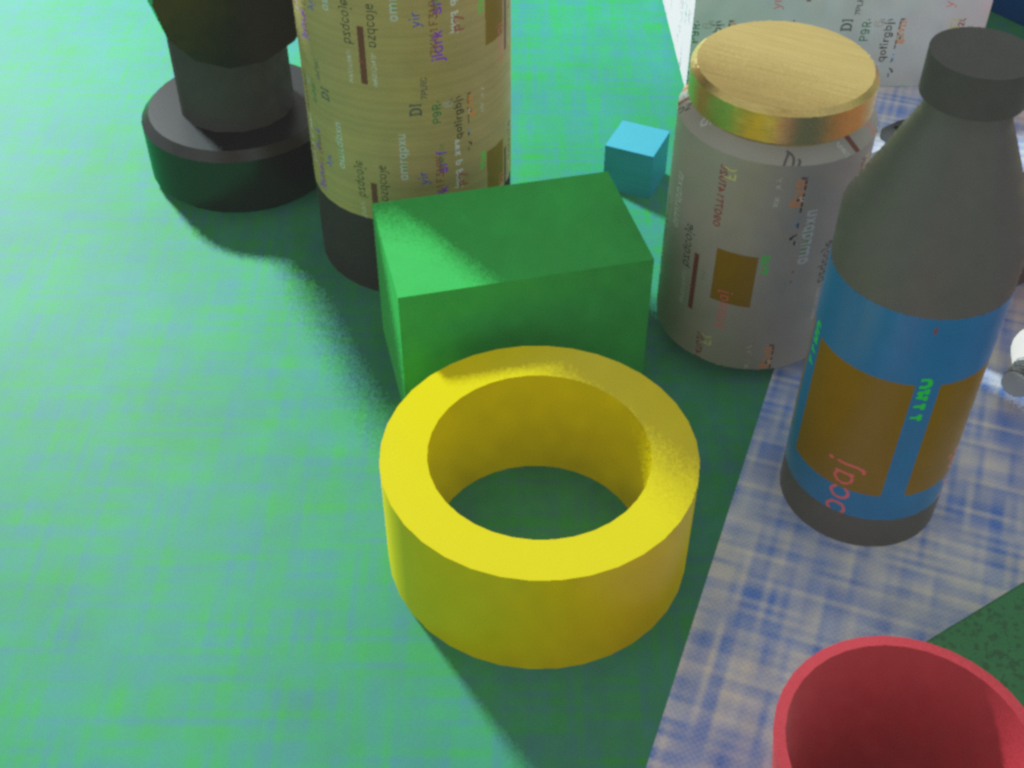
1 meter: is the jar at (x=760, y=187) farther than that from the camera? Return a boolean.
False
0.7 meters: is the bottle at (x=912, y=300) farther than that from the camera? Return a boolean.
False
0.31 meters: is the block at (x=637, y=158) farther than that from the camera? Return a boolean.
True
